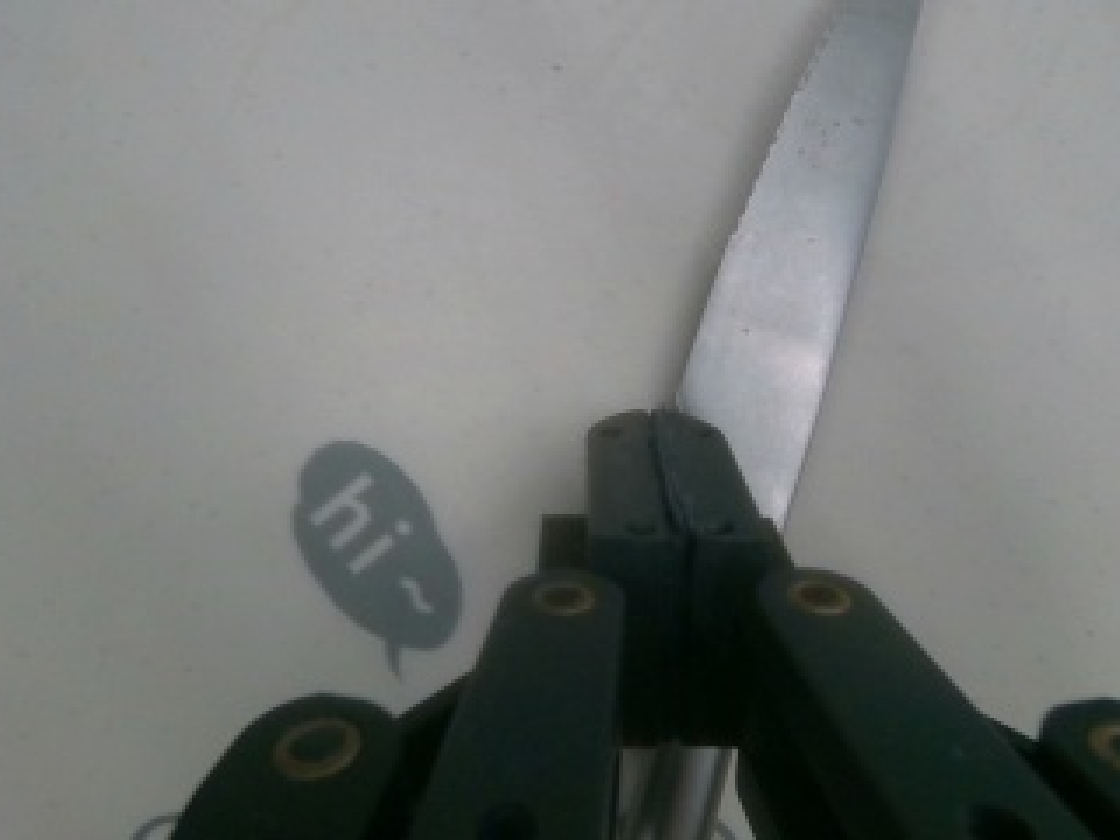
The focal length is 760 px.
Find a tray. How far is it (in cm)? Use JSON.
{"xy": [103, 264], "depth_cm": 11.2}
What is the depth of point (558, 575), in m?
0.07
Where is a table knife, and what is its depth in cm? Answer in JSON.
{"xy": [785, 299], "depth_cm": 10.2}
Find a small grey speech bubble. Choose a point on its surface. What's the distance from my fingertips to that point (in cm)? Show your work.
Where the fingertips would meet: pixel (640, 464), depth ≈ 11.2 cm
Small grey speech bubble: pixel (376, 547), depth ≈ 11.1 cm
Ahead = object depth − fingertip depth = 11.1 − 11.2 = -0.1 cm
Right of the fingertips ≈ -3.8 cm
Down from the fingertips ≈ 1.2 cm
Straight-line distance = √(ahead² + right² + down²) = √((-0.1)² + (-3.8)² + 1.2²) = 4.0 cm
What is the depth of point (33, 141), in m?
0.11
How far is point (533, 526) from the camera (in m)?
0.11
